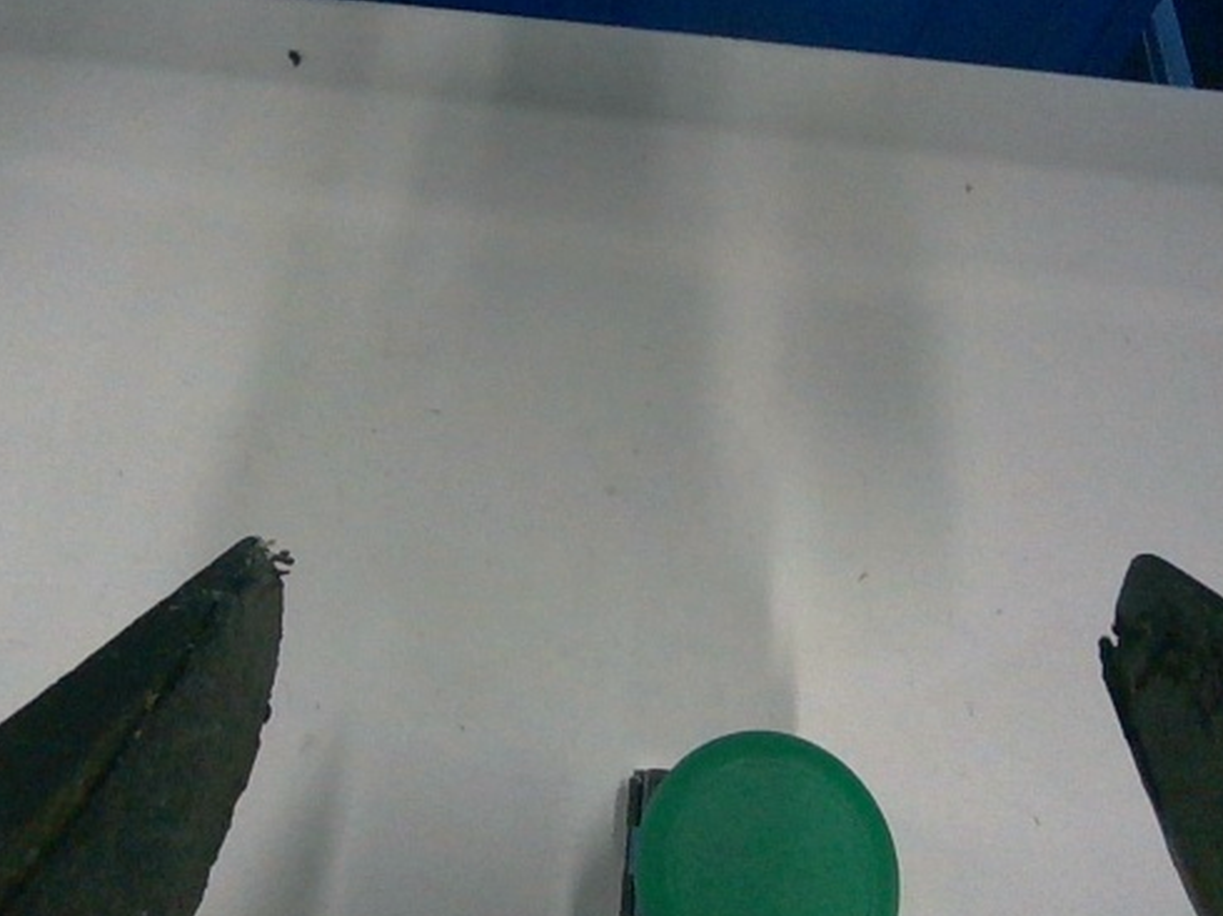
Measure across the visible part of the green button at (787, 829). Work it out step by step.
True size ≈ 3.6 cm
Opposite edges: (635, 829), (889, 829)
Apparent size = 889 - 635 = 254 px
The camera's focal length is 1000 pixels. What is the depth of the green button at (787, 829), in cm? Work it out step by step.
Distance from the camera = focal length · true size / apparent size = 1000 · 3.6 / 254 = 14.2 cm
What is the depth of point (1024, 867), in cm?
20.4
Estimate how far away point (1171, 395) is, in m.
0.262
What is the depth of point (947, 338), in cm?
26.7
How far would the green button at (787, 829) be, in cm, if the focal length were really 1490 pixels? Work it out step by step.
Distance from the camera = focal length · true size / apparent size = 1490 · 3.6 / 254 = 21.1 cm
